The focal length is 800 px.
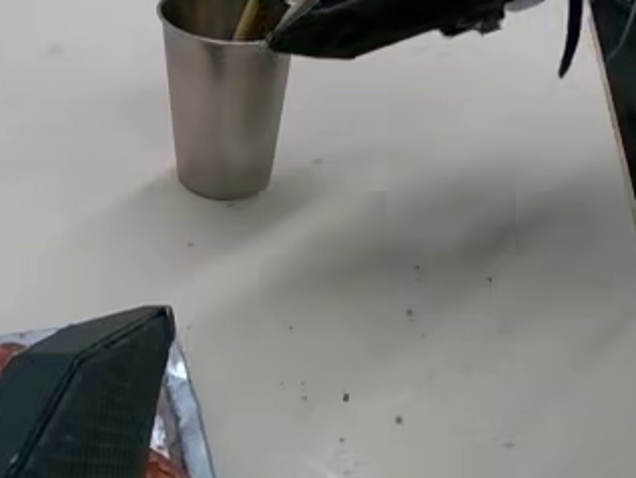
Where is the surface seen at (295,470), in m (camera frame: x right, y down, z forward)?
(-0.008, 0.081, 0.272)

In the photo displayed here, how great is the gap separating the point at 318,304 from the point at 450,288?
6.4 cm

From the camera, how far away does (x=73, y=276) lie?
1.110 ft

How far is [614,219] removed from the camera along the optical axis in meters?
0.423

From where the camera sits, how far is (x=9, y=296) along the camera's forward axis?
0.322 m

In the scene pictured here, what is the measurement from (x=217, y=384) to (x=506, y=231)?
179 mm

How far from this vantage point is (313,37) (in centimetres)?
31.1

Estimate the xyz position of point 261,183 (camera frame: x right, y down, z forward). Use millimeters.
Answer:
(-27, -27, 399)

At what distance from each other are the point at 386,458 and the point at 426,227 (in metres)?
0.146

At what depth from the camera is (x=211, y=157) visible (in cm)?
37.9

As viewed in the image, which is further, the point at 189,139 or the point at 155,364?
the point at 189,139

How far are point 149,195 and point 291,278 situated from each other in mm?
86

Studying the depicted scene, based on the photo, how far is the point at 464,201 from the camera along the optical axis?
0.418m

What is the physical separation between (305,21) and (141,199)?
0.130 meters

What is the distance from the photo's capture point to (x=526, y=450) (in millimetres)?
292

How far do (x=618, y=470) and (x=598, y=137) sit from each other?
0.859 feet

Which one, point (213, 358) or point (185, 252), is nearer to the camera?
point (213, 358)

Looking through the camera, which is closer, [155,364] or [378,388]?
[155,364]

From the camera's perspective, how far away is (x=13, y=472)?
6.3cm

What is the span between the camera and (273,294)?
0.345 m

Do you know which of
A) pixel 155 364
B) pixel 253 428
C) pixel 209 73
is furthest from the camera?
pixel 209 73

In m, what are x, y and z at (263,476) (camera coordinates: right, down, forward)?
(-0.019, 0.081, 0.268)

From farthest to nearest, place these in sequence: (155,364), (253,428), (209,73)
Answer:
1. (209,73)
2. (253,428)
3. (155,364)
